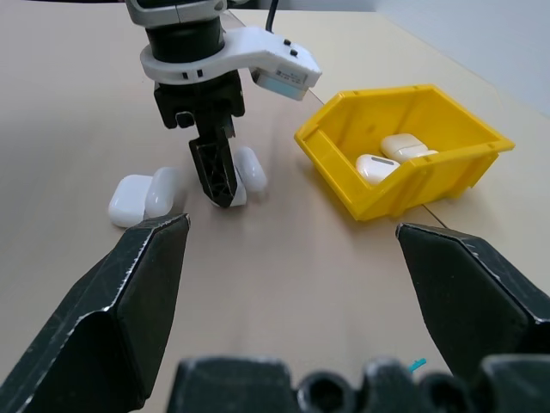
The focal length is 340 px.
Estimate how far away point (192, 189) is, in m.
0.296
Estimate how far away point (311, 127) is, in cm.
32.1
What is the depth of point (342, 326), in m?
0.228
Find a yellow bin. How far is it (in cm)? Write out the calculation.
Pixel: (350, 126)
Endpoints: (365, 90), (446, 196)
Size in the image = √((446 − 365)² + (196 − 90)²) = 133 px
True size ≈ 13.1 cm
Distance from the camera = focal length × true size / size in the image = 340 × 13.1 / 133 = 33.5 cm
